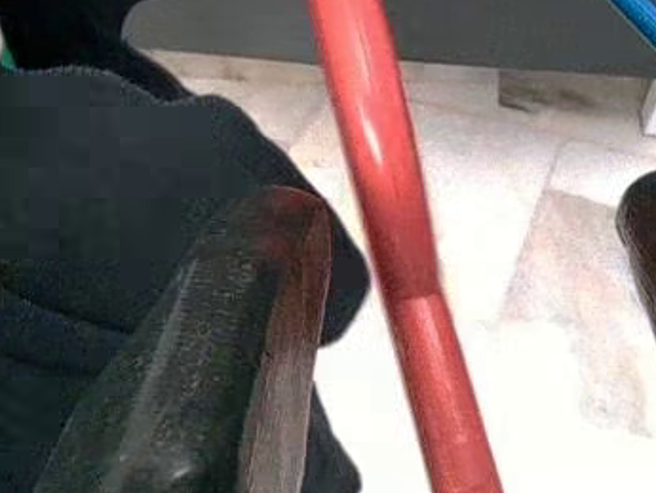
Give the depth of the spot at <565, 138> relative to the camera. ~92 cm
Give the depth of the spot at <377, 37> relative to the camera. ~12 cm
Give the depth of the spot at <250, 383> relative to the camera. ~7 cm
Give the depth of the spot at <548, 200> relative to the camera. ~89 cm
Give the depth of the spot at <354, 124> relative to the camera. ~12 cm
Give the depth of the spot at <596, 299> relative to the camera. ~84 cm
